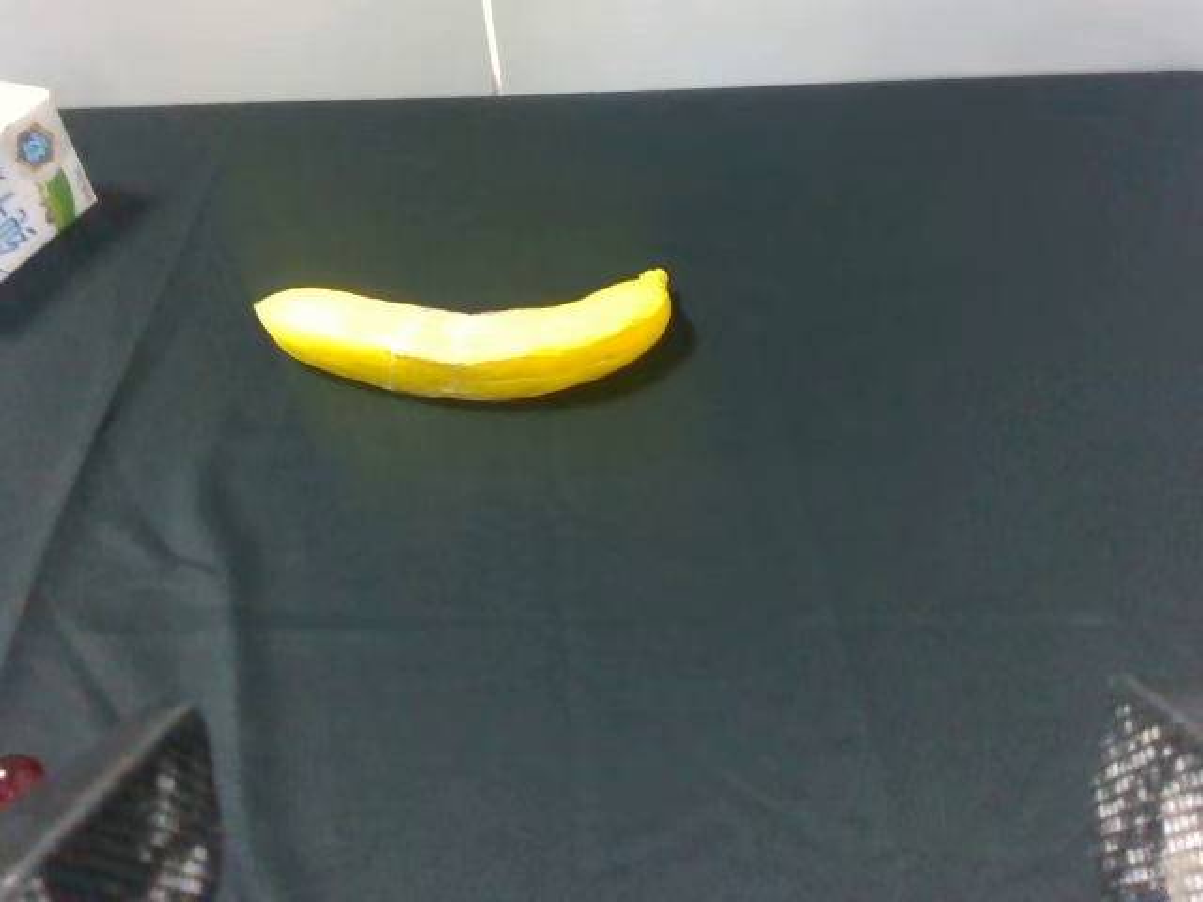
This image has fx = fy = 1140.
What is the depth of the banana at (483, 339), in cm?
50.6
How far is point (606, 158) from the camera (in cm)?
63.0
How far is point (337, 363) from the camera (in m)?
0.50
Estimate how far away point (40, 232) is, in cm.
58.2
